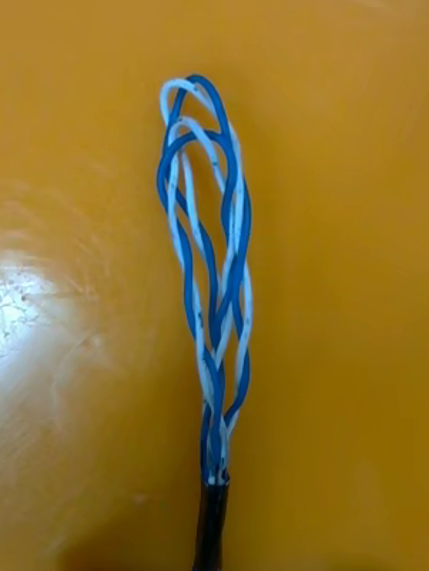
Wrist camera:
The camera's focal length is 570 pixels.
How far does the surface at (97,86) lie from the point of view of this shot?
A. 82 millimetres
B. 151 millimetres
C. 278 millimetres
A
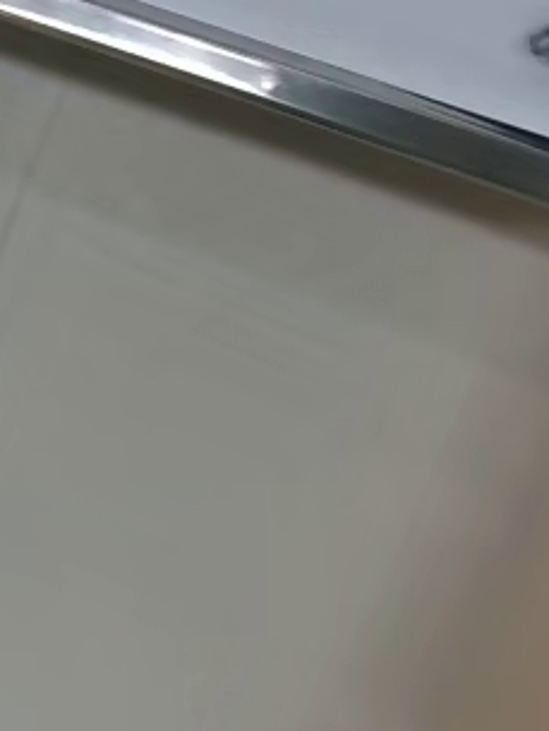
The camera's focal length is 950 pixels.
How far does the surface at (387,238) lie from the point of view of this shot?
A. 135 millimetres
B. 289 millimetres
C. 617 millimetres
B
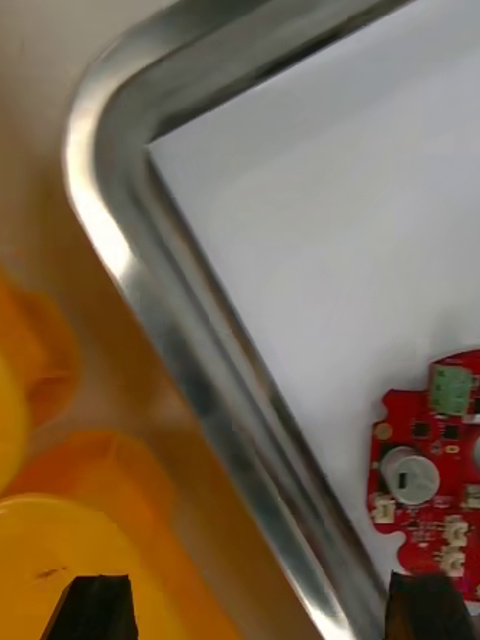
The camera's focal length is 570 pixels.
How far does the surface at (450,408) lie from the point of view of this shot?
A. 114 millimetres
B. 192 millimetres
B
